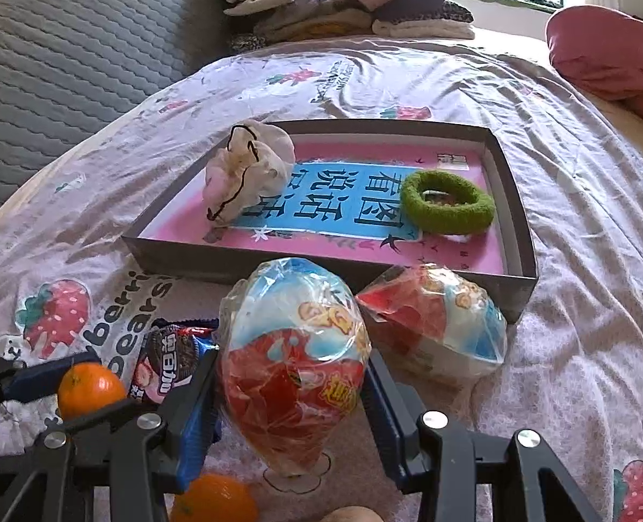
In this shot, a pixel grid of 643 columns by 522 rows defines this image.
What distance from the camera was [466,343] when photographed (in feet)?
0.419

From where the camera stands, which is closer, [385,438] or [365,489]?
[385,438]

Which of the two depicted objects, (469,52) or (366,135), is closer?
(366,135)

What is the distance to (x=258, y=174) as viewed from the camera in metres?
0.255

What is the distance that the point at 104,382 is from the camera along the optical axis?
120mm

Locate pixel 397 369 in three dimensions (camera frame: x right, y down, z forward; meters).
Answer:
(0.040, 0.055, 0.161)

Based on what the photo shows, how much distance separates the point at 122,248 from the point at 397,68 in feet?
1.922

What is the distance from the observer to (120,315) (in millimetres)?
217

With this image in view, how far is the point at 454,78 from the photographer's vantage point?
50.2cm

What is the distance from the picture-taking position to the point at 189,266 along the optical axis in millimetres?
231

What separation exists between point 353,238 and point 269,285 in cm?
14.8

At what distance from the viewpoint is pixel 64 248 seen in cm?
30.6

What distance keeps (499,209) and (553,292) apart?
8.7 cm

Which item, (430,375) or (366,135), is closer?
(430,375)

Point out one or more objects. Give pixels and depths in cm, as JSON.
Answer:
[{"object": "wrapped snack", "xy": [294, 380], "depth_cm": 8.6}]

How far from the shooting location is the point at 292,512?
0.121 meters

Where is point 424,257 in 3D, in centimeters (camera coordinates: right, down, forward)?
(7.0, -0.3, 21.7)

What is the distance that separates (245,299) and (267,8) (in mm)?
1365
